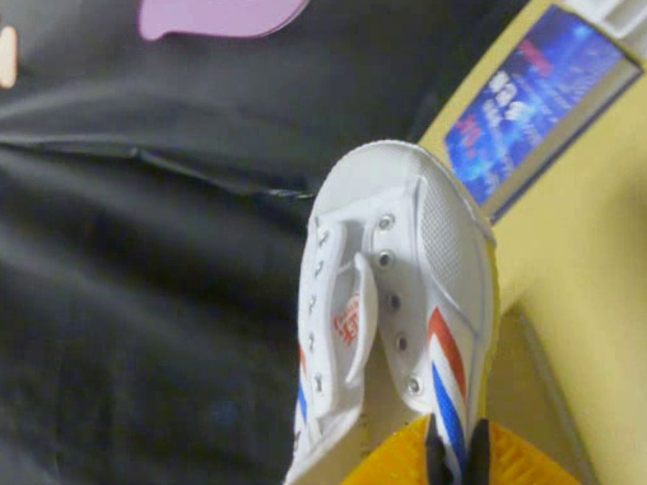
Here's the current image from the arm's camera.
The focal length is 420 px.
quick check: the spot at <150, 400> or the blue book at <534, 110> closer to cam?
the blue book at <534, 110>

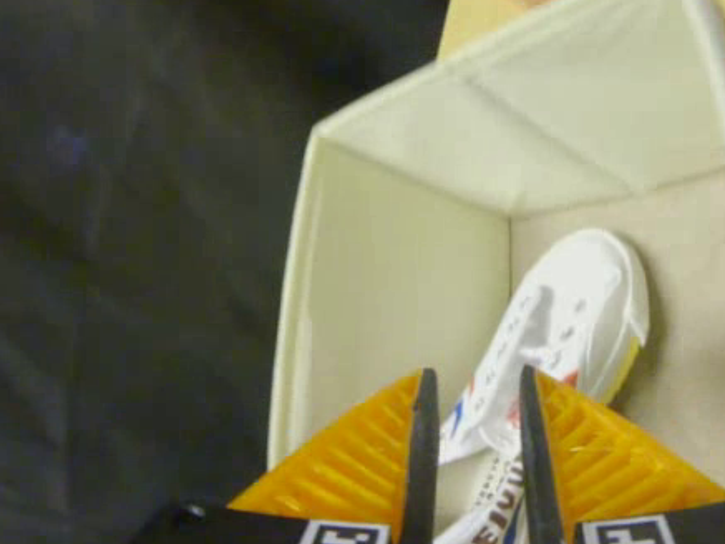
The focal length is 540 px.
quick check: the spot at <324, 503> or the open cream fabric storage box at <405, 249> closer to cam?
the spot at <324, 503>

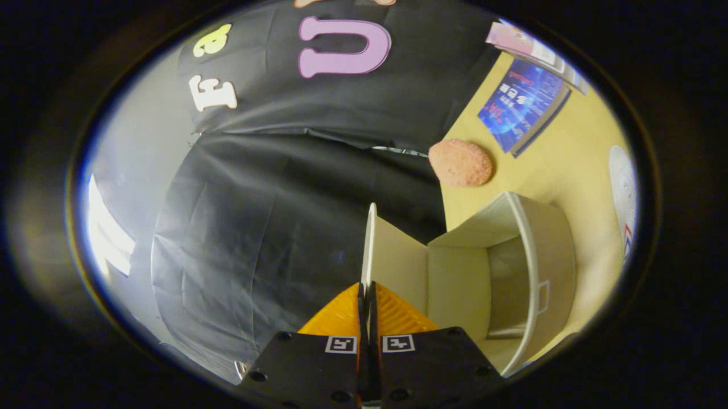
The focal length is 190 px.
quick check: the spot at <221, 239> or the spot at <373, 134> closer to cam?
the spot at <221, 239>

